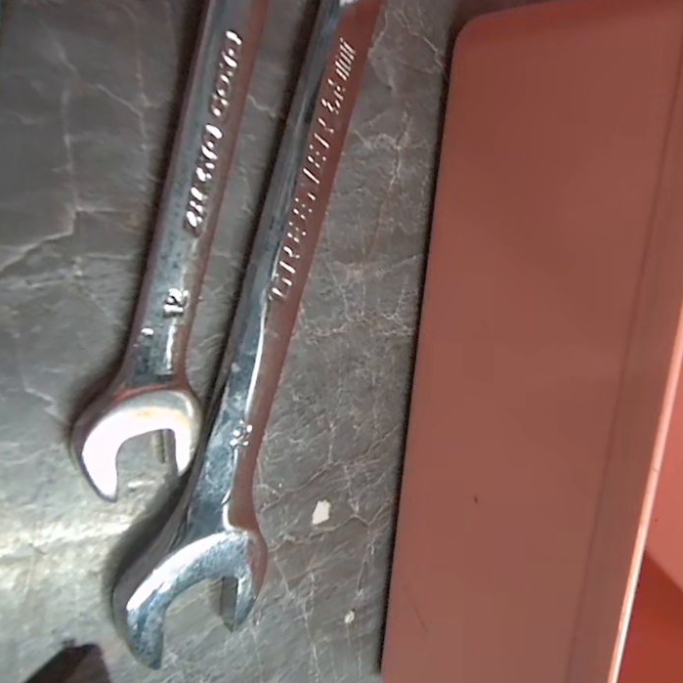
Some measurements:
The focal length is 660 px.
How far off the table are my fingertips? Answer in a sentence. I'd estimate 87 mm.
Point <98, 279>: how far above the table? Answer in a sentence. Its height is 0 mm.
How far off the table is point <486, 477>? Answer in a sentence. Its height is 39 mm.
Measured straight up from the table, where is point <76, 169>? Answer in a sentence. It's 0 mm up.
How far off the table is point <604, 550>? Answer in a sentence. It's 79 mm up.
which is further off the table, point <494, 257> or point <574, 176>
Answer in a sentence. It's point <574, 176>.
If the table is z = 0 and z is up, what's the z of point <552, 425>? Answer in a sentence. It's 59 mm up.
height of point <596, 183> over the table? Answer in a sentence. It's 60 mm up.
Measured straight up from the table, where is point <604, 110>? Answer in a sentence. It's 58 mm up.
